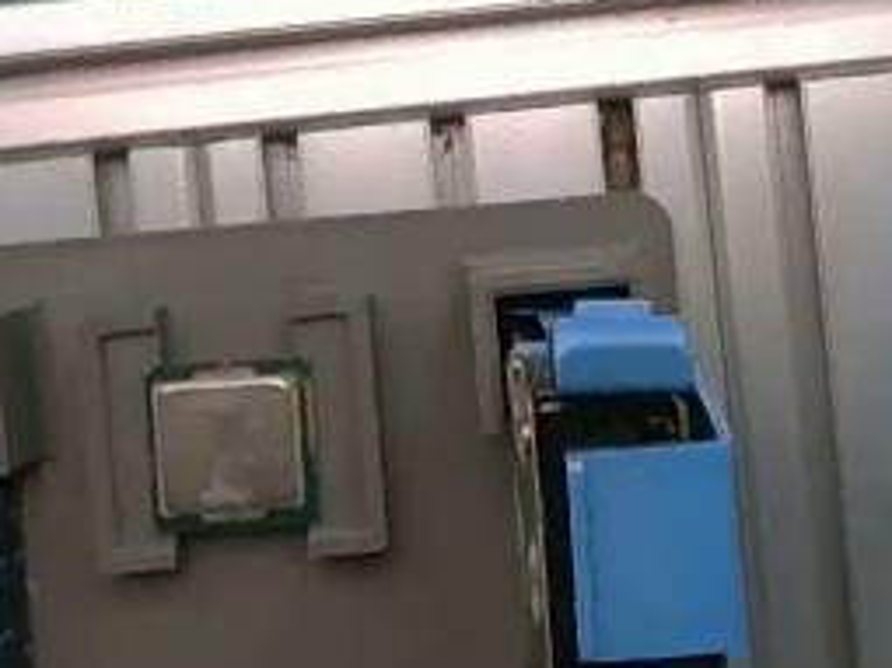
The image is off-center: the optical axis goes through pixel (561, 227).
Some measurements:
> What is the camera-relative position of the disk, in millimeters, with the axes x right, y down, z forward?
(11, 37, 169)
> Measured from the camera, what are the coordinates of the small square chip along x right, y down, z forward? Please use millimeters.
(-73, 48, 305)
